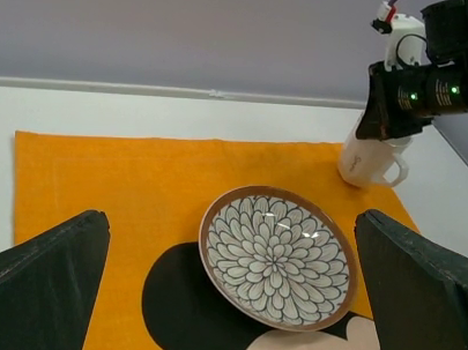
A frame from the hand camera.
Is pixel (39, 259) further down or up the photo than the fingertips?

Down

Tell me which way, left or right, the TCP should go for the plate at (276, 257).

Right

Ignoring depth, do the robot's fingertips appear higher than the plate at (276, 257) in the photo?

Yes

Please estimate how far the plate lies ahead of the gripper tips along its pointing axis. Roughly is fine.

19 cm

